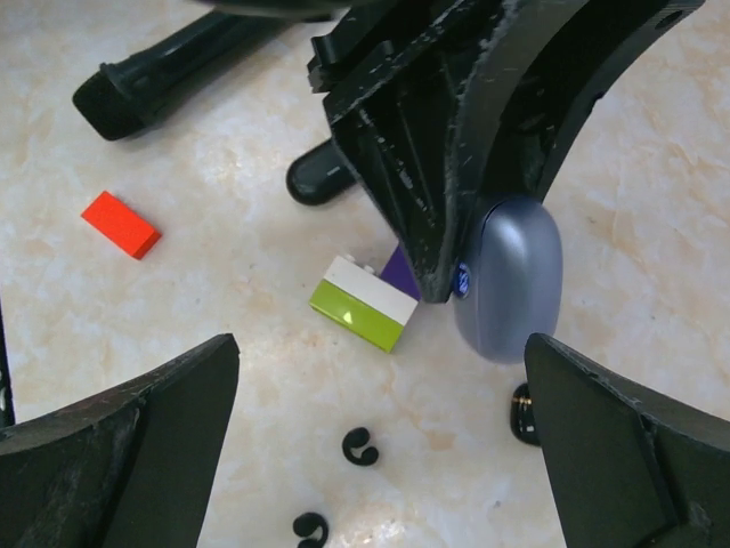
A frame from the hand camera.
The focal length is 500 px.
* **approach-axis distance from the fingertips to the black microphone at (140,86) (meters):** 0.244
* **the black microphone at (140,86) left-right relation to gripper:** left
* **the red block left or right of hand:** left
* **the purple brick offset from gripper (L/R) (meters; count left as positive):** -0.005
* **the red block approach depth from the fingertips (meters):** 0.178
